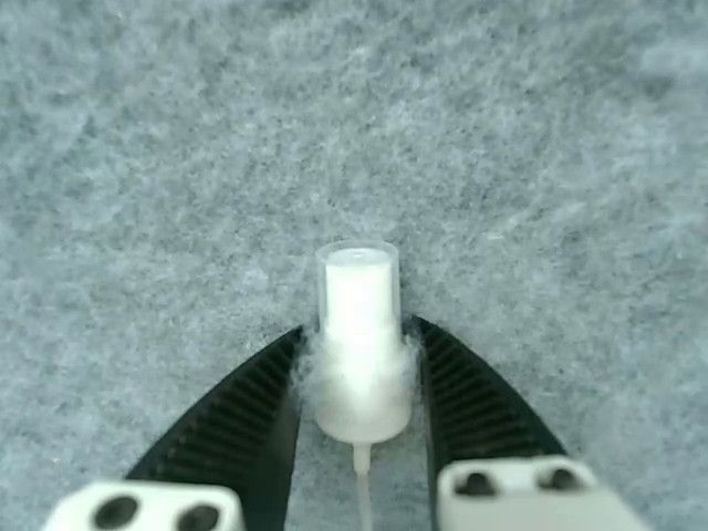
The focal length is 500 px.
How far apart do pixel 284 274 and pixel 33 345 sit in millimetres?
68

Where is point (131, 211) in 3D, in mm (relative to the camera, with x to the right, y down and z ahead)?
(-49, -12, 111)

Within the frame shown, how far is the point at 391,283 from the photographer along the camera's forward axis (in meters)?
0.10

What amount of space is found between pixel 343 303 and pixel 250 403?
0.03 meters

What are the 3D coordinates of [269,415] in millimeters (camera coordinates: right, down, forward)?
(-17, 29, 98)

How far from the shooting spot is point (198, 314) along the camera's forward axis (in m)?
0.12

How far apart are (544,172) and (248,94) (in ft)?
0.20

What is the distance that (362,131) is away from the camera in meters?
0.10

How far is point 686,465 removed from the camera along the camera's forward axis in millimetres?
140

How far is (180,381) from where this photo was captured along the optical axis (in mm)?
131

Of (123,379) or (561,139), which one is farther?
(123,379)

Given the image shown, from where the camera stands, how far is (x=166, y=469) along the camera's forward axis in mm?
79

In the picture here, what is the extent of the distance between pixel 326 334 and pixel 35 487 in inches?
4.42

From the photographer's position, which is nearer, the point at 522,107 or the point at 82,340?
the point at 522,107

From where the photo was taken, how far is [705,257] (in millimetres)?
112

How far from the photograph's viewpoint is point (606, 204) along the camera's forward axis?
10.7 centimetres

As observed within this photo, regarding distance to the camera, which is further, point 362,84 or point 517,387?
point 517,387

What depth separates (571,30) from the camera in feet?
0.30

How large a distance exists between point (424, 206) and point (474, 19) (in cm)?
3.7

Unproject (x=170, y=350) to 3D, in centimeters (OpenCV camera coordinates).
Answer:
(-4.7, 2.2, 12.7)

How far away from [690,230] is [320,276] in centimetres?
8.2
